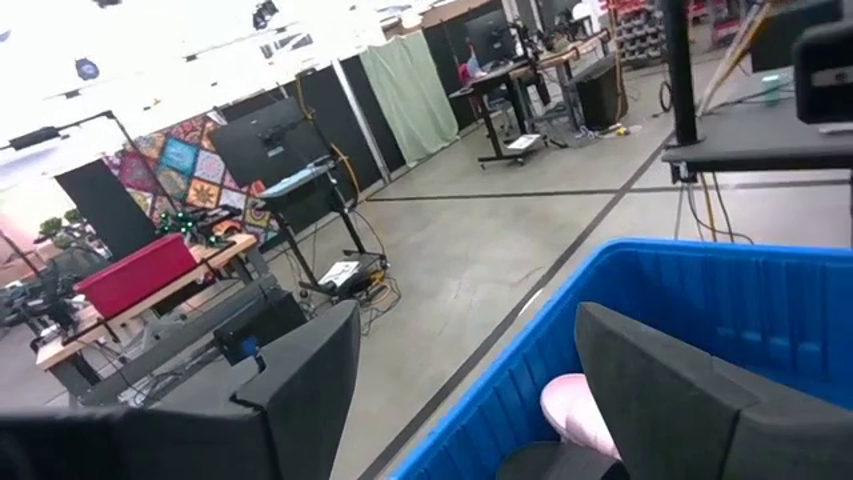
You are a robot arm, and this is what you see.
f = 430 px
Of the pink slide at column 569, row 408 and the red case at column 147, row 271, the more distant from the viewpoint is the red case.
The true width of the red case at column 147, row 271 is 24 cm.
